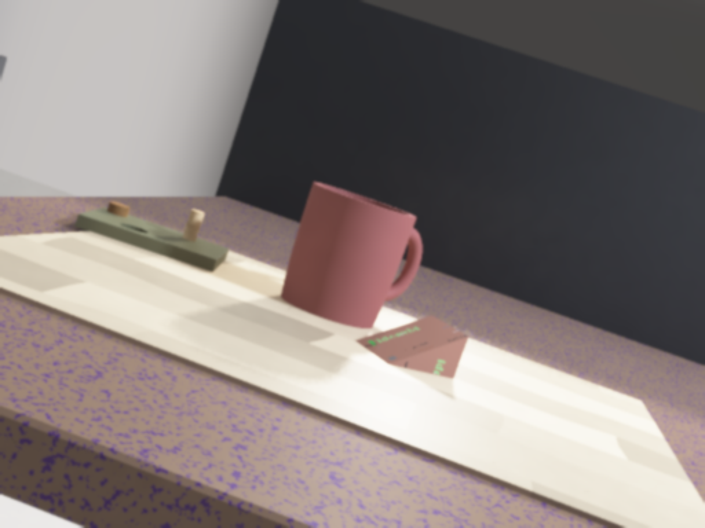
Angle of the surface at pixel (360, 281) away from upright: 3°
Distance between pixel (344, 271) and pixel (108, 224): 6.5 inches
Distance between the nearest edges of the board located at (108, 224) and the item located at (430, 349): 4.9 inches
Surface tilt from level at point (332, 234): 89°
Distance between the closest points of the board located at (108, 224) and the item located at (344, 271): 1.9 inches
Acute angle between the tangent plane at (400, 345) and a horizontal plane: 30°
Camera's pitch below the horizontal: 6°
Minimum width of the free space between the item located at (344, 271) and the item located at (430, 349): 1.5 inches
